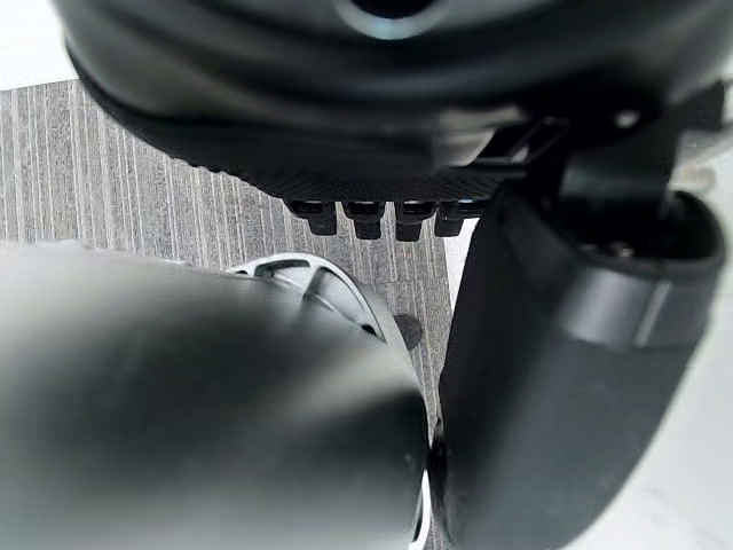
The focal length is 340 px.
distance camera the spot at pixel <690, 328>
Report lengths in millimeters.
44mm
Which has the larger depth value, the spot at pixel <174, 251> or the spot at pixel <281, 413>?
The spot at pixel <174, 251>
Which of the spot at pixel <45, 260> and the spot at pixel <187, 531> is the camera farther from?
The spot at pixel <45, 260>
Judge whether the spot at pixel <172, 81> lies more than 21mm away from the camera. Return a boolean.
True
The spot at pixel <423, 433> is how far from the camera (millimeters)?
90mm
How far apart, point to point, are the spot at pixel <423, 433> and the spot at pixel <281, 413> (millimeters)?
41mm
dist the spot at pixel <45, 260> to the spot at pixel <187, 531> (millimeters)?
68mm
